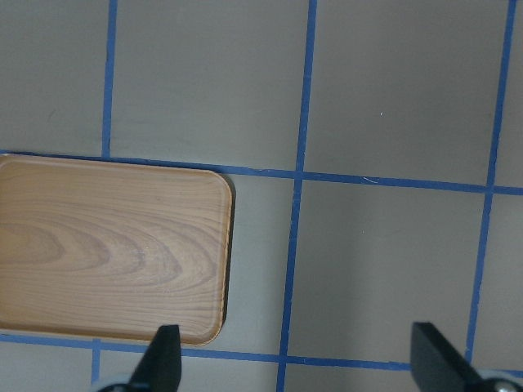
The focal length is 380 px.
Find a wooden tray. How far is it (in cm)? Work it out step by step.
Pixel: (105, 250)
Edge pixels: (105, 337), (119, 163)
Size in pixels = √((119 − 105)² + (337 − 163)²) = 175 px
Actual size ≈ 22.7 cm
Depth = focal length × actual size ÷ size in pixels = 380 × 22.7 ÷ 175 = 49.3 cm
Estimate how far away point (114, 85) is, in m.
0.472
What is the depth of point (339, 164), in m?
0.479
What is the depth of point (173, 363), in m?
0.138
